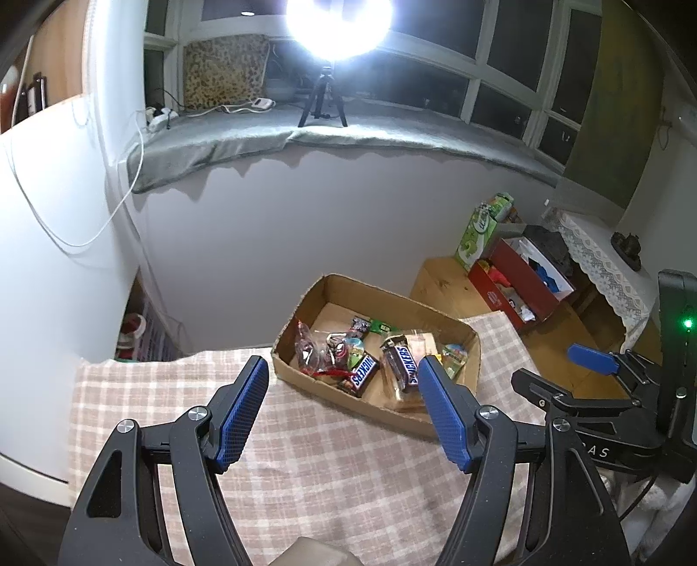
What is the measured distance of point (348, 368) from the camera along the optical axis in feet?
1.088

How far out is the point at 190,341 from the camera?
0.934 metres

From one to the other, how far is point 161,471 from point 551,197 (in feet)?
4.814

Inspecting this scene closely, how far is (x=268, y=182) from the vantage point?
598 mm

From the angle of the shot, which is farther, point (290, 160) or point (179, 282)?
point (179, 282)

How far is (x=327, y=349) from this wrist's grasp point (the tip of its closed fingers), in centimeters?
21.1

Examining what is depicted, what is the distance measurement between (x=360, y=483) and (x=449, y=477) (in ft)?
0.393

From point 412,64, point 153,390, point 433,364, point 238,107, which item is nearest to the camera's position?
point 433,364

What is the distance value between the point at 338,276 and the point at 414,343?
151 mm

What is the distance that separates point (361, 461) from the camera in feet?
0.927

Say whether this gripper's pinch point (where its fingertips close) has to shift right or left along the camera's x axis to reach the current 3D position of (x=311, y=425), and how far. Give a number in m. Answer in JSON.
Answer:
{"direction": "left", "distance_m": 0.041}

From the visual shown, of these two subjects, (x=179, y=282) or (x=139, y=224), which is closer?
(x=139, y=224)

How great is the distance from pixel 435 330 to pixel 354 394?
165 millimetres

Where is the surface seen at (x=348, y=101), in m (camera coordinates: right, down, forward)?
(0.022, -0.914, 1.067)

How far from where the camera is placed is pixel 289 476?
25.8 centimetres

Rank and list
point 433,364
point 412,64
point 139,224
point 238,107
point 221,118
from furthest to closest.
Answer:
point 412,64 > point 238,107 > point 221,118 > point 139,224 > point 433,364

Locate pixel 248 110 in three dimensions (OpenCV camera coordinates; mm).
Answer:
(-323, -605, 717)

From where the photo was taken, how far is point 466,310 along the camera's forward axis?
32.20 inches

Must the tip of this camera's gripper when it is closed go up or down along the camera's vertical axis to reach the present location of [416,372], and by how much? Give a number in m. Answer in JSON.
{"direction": "down", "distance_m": 0.067}

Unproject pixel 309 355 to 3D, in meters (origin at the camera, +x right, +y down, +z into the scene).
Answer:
(-0.043, 0.082, 0.325)

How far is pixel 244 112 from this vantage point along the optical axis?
689 mm

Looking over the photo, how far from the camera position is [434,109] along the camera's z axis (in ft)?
4.073

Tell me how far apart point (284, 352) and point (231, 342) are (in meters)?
0.776

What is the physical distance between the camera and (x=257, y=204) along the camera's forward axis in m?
0.632

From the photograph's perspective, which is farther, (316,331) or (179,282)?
(179,282)

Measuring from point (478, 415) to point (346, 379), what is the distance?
27.2 cm

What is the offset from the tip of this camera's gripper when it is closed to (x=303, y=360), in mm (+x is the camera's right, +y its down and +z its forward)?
(-49, 53, 191)
